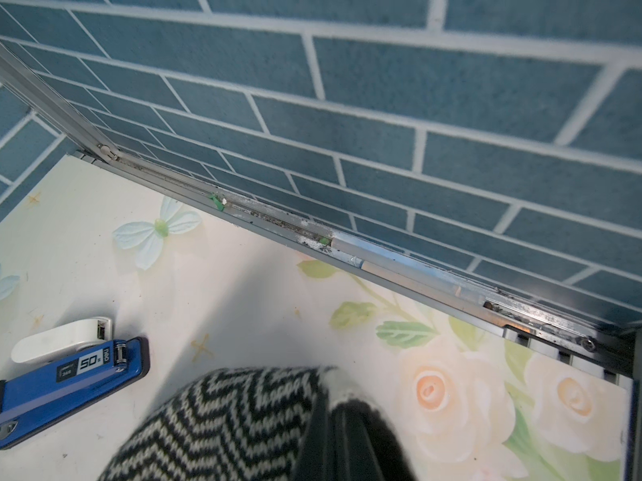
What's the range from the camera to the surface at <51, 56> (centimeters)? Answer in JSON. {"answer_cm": 30.7}
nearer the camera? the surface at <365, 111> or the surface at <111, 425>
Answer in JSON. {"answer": "surface at <365, 111>"}
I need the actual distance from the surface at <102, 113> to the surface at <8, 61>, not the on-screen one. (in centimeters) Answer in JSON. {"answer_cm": 10.8}
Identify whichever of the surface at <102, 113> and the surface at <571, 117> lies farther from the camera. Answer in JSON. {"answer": "surface at <102, 113>"}
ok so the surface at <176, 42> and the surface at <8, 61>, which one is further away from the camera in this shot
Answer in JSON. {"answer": "surface at <8, 61>"}
